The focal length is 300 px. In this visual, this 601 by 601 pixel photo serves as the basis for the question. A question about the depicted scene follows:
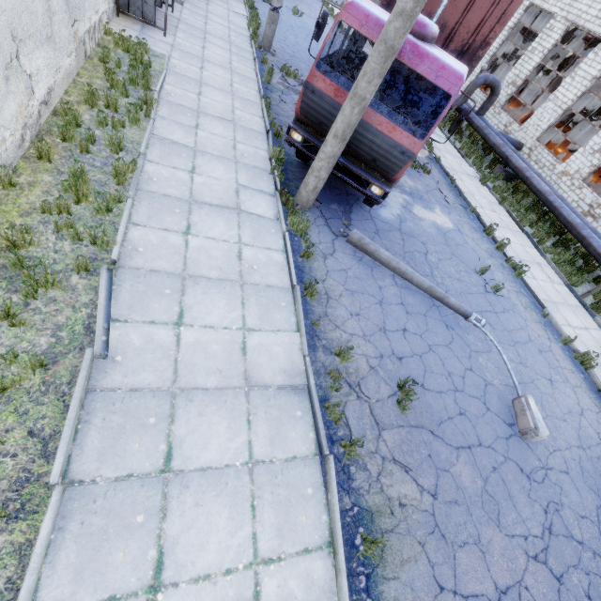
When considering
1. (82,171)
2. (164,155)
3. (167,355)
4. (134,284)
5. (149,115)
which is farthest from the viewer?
(149,115)

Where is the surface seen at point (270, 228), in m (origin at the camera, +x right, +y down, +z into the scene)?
(-0.67, -1.62, 6.77)

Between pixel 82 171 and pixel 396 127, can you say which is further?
pixel 396 127

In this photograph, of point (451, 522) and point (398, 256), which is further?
point (398, 256)

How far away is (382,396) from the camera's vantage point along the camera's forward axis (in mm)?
5324

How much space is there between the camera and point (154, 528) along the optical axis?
10.5 feet

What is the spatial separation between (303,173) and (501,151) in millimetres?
14816

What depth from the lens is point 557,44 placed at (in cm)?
2002

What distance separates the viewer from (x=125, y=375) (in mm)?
3916

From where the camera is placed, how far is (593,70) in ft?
56.7

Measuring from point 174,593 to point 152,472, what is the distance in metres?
1.13

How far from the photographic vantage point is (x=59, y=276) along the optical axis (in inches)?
170

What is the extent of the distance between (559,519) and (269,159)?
1002 cm

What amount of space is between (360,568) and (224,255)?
5136 mm

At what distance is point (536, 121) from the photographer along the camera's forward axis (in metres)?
19.8

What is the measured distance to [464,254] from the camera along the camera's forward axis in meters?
9.88

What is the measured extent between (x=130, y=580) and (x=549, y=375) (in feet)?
31.2

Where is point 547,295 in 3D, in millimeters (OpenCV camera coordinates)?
(8716, -183, 10625)

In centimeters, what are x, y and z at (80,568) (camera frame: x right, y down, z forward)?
(-207, 252, 283)

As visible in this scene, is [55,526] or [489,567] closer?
[55,526]

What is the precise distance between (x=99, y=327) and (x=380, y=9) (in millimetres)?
8089

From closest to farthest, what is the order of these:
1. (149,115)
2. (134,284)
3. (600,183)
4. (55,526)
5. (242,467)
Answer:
(55,526) < (242,467) < (134,284) < (149,115) < (600,183)

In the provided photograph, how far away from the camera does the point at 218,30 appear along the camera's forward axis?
13.1 m
